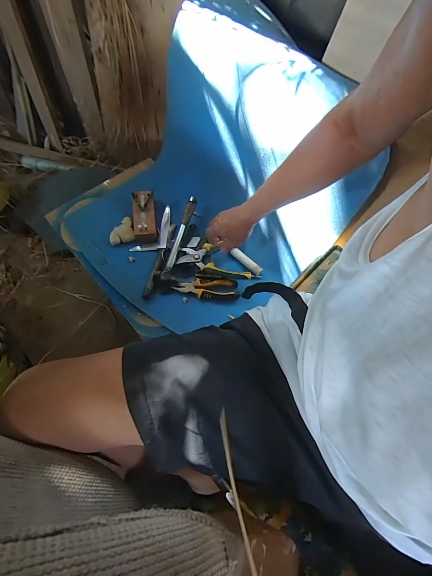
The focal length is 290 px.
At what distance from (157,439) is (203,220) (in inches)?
22.23

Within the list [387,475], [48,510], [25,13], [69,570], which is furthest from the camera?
[25,13]

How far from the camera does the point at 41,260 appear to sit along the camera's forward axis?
0.919 metres

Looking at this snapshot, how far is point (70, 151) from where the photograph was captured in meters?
1.156

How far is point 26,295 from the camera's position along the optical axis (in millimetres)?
860

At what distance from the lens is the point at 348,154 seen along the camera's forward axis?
0.354m

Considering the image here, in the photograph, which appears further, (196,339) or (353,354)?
(196,339)

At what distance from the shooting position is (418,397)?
179mm

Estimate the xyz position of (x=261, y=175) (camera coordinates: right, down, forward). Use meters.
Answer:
(0.097, -0.242, 0.613)

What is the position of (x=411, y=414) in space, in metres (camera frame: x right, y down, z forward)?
(0.128, 0.083, 0.187)

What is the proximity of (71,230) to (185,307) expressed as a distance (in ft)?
1.191

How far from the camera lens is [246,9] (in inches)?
20.80

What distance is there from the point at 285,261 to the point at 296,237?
112 mm

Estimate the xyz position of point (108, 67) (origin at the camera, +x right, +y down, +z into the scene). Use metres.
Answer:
(-0.323, -0.663, 0.860)

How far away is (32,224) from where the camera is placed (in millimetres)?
980

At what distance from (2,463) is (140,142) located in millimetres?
940

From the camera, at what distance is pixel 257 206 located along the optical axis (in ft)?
1.622

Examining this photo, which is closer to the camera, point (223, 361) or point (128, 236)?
point (223, 361)

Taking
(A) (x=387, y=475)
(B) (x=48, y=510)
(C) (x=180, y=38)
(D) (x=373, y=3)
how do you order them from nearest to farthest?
(A) (x=387, y=475)
(B) (x=48, y=510)
(D) (x=373, y=3)
(C) (x=180, y=38)

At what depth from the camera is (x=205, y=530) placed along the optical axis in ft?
0.645

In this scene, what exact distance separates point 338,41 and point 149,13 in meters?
0.525

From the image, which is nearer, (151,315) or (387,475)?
(387,475)

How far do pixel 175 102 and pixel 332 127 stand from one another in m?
0.501
